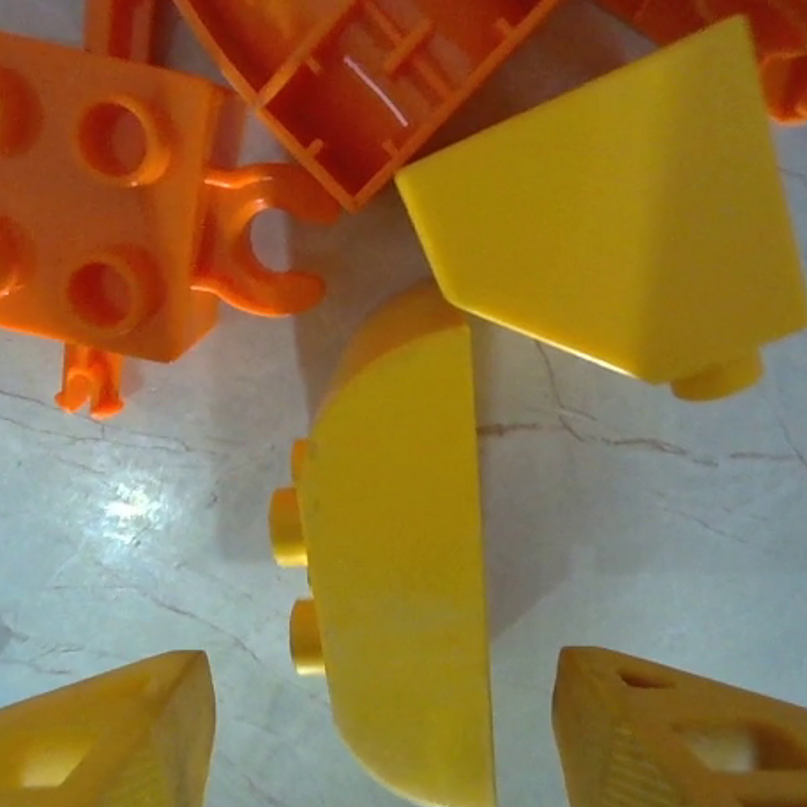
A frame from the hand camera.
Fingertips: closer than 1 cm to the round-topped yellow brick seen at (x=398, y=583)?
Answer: no
